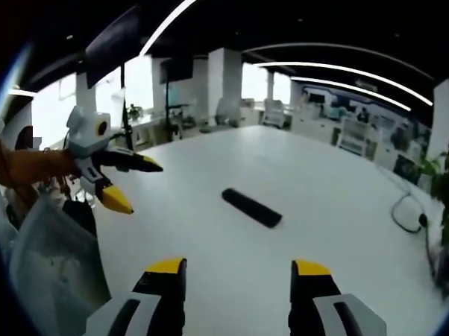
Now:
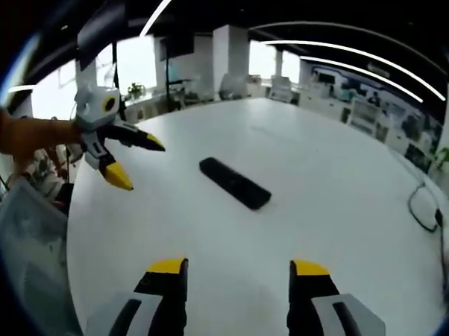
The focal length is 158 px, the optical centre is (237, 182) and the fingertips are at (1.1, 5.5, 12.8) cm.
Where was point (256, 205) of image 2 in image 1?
[270, 224]
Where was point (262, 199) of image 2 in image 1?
[274, 219]
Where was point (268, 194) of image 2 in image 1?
[278, 215]
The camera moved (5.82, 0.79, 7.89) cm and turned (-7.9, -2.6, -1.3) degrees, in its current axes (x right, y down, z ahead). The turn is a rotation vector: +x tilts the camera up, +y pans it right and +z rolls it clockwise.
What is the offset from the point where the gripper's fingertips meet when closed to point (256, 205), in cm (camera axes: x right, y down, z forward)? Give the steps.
Same point in image 1: (270, 224)
Lens distortion: too large to triangulate
Depth by eye ~ 22.3 cm
Right of the camera = (x - centre x) * depth / focal length = (256 - 237) * 22.3 / 158 = 2.7 cm
Down from the camera = (y - centre y) * depth / focal length = (205 - 182) * 22.3 / 158 = 3.2 cm
From the fingertips = (right, down, depth) - fingertips = (2.7, 3.2, 22.3) - (1.1, 5.5, 12.8) = (1.6, -2.3, 9.5) cm
Would the fingertips close on that exact spot? no
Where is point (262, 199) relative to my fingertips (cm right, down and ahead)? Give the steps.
Same point in image 1: (274, 219)
Lens distortion: too large to triangulate
Depth by eye ~ 22.9 cm
Right of the camera = (x - centre x) * depth / focal length = (262 - 237) * 22.9 / 158 = 3.6 cm
Down from the camera = (y - centre y) * depth / focal length = (199 - 182) * 22.9 / 158 = 2.5 cm
From the fingertips = (right, down, depth) - fingertips = (3.6, 2.5, 22.9) - (1.1, 5.5, 12.8) = (2.5, -3.0, 10.1) cm
Would the fingertips close on that exact spot? no
